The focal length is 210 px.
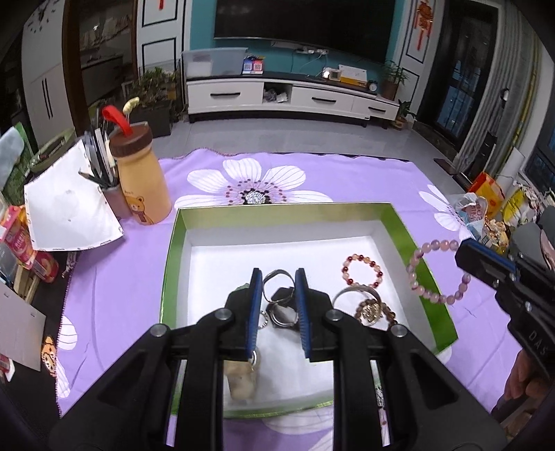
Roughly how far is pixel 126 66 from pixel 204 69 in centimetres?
238.1

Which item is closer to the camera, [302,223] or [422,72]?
[302,223]

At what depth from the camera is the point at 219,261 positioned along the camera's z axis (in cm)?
26.2

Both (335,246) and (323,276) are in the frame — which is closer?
(323,276)

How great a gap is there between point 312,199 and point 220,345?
0.323 metres

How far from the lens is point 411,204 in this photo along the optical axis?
399 mm

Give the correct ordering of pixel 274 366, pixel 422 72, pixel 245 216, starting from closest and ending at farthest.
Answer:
1. pixel 274 366
2. pixel 245 216
3. pixel 422 72

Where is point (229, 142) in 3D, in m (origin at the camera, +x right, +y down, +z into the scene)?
(-0.329, -0.529, 1.370)

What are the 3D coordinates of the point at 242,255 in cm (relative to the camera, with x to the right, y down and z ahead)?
(-4.6, 4.6, 27.2)

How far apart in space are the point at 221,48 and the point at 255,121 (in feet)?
2.299

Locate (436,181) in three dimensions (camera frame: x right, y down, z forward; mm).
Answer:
(1362, -330, 1428)

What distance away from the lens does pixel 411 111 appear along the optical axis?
6.892 ft

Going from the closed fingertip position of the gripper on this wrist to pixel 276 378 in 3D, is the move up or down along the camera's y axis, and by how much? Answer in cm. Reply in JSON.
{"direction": "down", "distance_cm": 12.7}

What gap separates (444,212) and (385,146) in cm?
156.3

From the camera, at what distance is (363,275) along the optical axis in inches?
10.55

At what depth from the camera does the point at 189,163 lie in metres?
0.394

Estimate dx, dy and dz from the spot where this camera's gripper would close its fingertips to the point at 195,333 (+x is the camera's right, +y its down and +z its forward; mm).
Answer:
(-30, 7, -65)

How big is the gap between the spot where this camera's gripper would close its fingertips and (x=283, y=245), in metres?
0.159

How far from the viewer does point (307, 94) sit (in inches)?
61.44

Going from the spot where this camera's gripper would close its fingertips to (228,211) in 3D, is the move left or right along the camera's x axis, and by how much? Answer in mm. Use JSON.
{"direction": "left", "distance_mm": 54}

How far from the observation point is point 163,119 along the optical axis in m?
1.295

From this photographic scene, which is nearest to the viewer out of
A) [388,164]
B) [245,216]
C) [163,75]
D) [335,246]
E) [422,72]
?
[245,216]

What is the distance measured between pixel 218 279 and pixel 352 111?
202.8 centimetres

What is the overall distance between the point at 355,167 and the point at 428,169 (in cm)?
163.9

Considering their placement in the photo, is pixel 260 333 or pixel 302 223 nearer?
pixel 260 333

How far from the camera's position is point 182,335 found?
0.070 m

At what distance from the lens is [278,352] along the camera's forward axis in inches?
7.65
